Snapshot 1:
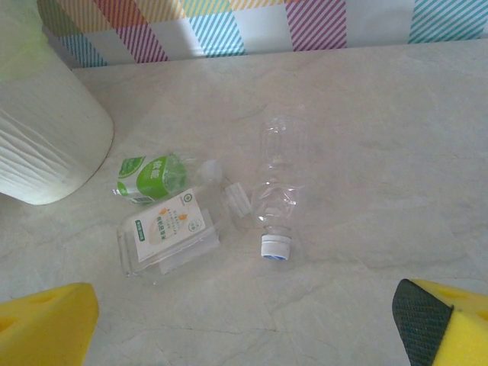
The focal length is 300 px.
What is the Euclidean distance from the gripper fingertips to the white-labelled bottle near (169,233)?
Measured from the fingertips, the white-labelled bottle near (169,233) is 26.6cm away.
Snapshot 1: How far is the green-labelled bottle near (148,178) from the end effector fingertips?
From the fingertips, the distance to the green-labelled bottle near (148,178) comes to 32.5cm.
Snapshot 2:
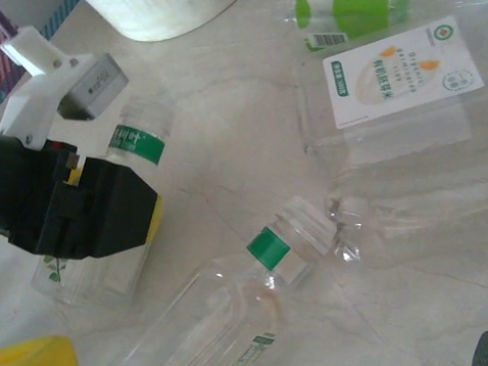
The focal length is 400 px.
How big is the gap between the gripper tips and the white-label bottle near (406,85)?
From the fingertips, the distance to the white-label bottle near (406,85) comes to 20.6cm.
